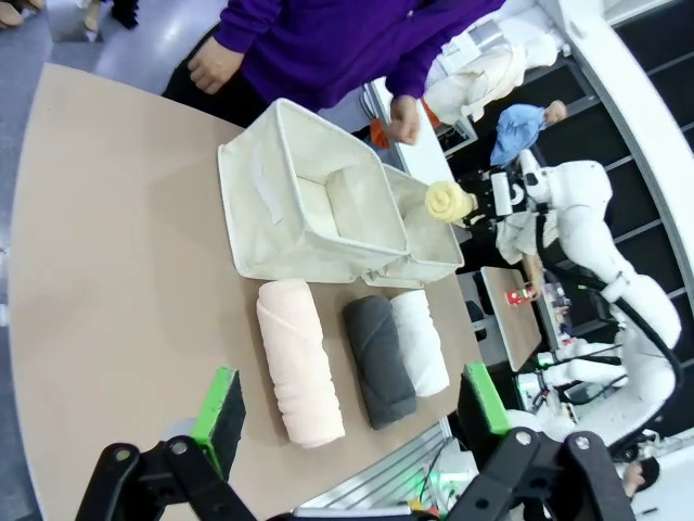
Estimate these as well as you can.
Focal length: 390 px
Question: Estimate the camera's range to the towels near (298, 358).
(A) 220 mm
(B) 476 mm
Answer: B

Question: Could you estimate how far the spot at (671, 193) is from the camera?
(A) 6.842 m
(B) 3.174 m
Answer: B

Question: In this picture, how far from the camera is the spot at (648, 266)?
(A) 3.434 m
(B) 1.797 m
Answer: A

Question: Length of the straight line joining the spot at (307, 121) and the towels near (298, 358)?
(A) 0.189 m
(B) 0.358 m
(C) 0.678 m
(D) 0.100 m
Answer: B

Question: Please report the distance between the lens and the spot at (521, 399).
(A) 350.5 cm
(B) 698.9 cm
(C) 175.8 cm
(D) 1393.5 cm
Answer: C

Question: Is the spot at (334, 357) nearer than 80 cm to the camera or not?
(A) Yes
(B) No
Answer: A

